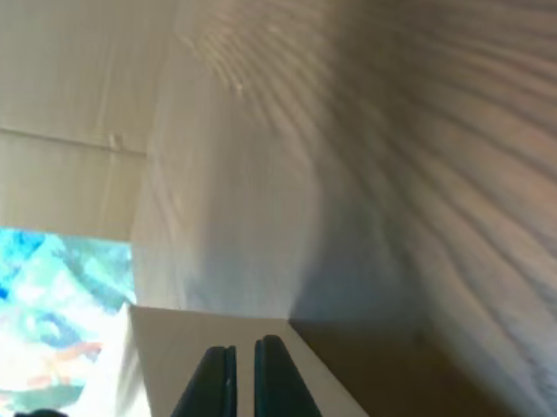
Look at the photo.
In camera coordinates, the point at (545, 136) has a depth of 15.7 centimetres.
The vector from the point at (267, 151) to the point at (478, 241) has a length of 21.3 centimetres.
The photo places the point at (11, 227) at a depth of 93.0 centimetres.
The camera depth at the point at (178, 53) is 75.1 centimetres.
